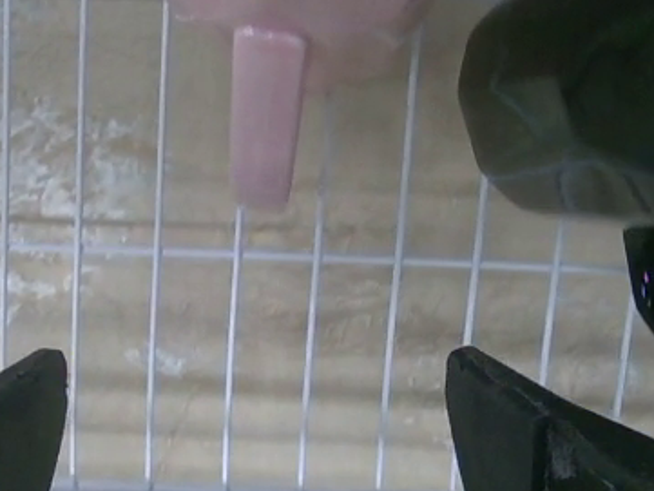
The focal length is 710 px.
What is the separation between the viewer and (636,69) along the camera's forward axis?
0.137m

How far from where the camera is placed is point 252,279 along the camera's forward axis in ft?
0.919

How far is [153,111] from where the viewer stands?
0.273m

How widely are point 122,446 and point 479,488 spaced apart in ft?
0.637

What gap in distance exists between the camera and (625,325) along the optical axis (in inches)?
11.36

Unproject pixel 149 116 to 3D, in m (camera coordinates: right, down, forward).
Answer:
(-0.069, -0.050, 0.273)

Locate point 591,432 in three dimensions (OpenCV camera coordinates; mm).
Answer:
(36, 26, 99)

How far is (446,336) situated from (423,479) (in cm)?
6.0

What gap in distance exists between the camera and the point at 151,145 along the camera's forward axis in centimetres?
27.4

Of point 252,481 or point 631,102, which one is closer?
point 631,102

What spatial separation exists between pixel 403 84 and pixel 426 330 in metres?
0.096

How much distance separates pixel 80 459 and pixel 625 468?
24.8 centimetres

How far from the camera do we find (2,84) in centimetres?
26.9

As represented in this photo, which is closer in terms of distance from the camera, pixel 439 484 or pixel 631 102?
pixel 631 102

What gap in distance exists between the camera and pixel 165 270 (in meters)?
0.278

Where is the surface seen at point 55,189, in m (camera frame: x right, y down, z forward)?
(-0.107, -0.022, 0.273)

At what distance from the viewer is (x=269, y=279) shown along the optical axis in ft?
0.920

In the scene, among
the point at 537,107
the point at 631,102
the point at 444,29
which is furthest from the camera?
the point at 444,29

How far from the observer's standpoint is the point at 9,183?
27.2 centimetres

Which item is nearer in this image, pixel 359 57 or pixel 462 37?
pixel 359 57

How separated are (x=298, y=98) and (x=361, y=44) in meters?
0.020

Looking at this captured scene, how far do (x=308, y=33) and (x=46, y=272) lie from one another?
0.578 ft

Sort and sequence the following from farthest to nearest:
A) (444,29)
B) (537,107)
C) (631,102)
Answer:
(444,29), (537,107), (631,102)
